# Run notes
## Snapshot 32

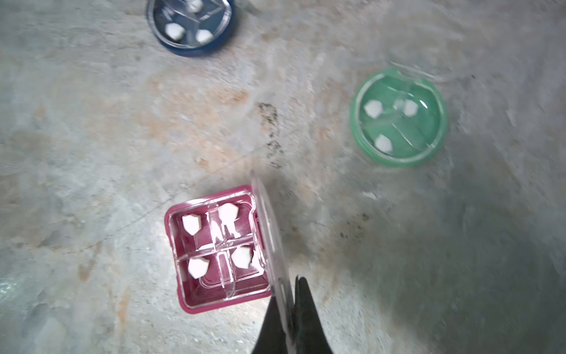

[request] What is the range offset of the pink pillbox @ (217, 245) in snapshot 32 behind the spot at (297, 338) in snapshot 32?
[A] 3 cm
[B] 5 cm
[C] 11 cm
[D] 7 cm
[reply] [D]
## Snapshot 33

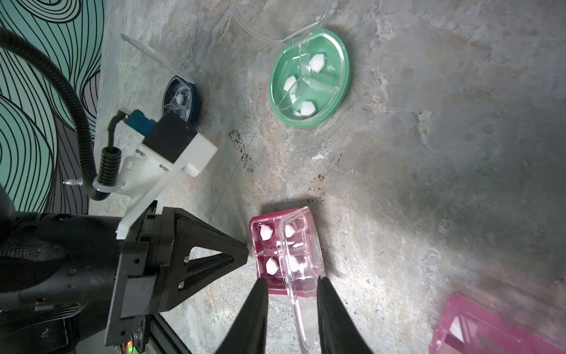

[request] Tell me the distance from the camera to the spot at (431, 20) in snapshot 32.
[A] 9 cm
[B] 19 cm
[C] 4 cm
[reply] [B]
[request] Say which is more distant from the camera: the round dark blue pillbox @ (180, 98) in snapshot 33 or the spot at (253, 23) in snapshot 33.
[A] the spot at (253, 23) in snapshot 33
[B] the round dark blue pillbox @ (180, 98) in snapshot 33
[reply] [B]
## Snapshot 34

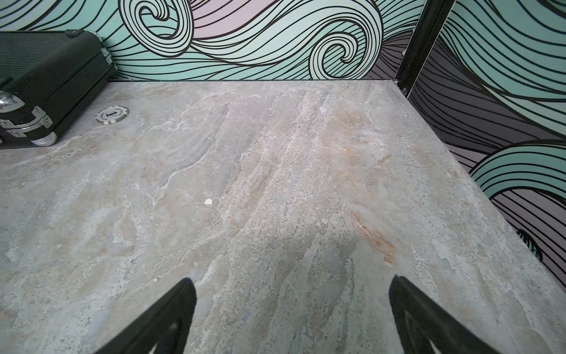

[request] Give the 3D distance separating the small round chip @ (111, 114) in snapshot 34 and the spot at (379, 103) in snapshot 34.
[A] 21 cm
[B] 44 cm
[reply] [B]
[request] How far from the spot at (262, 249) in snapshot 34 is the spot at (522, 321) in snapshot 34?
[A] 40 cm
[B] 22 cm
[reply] [B]
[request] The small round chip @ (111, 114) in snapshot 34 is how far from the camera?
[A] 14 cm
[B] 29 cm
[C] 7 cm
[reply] [B]
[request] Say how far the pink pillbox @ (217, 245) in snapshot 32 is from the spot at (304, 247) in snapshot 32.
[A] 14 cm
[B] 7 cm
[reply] [B]
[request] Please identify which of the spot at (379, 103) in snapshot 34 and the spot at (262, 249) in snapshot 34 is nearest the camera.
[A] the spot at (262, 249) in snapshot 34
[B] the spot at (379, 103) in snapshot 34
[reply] [A]
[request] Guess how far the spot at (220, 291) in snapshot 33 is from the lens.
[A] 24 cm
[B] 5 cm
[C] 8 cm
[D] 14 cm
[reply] [A]
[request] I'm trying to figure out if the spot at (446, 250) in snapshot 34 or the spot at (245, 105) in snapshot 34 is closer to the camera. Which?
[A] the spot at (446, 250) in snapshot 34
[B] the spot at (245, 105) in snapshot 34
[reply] [A]
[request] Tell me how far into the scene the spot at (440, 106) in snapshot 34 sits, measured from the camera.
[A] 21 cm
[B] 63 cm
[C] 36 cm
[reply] [C]
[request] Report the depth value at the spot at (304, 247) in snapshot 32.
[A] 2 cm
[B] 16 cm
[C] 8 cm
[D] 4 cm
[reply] [B]
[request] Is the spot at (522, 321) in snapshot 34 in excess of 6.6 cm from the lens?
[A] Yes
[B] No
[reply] [A]
